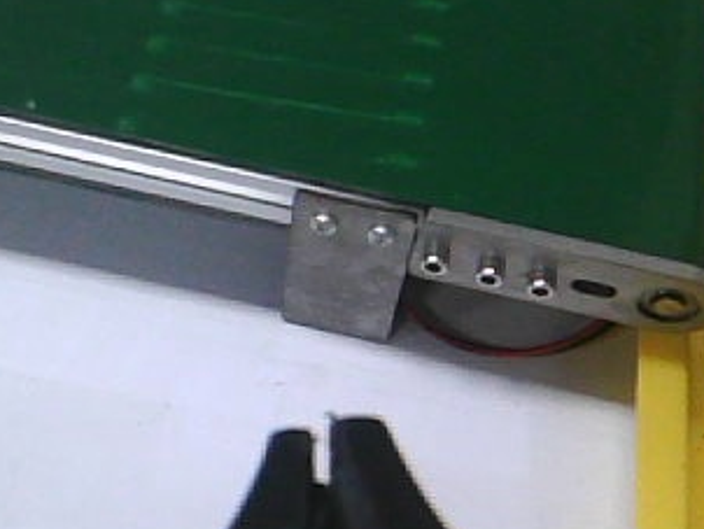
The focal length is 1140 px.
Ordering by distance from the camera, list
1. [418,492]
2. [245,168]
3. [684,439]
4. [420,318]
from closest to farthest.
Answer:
[418,492], [245,168], [684,439], [420,318]

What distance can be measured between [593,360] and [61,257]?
0.564 feet

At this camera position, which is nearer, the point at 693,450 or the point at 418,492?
the point at 418,492

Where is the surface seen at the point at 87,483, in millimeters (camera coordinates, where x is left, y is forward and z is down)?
(75, 327, 62)

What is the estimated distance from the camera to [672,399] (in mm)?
330

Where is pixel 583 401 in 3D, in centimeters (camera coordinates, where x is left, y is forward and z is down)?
(-7.1, 35.5, 4.2)

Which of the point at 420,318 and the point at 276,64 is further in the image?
the point at 420,318

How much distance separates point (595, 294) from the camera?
308 mm

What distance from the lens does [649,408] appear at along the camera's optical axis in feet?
1.08

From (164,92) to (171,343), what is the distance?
0.08 meters

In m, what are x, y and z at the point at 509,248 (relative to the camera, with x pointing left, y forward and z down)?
(-0.041, 0.301, -0.004)

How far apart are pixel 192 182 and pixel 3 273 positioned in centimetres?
8.6

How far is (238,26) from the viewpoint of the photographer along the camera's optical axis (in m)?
0.33

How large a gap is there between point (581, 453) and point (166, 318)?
13.3 cm

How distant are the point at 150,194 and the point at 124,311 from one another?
0.178ft

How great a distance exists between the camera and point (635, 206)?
307mm

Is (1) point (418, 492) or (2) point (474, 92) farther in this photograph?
(2) point (474, 92)

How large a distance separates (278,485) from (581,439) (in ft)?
0.86

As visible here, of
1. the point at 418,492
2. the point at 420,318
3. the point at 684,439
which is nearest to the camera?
the point at 418,492

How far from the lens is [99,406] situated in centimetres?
33.9

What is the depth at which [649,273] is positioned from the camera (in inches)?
11.73

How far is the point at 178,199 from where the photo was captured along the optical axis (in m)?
0.32

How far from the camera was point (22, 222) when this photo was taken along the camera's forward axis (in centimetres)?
37.0
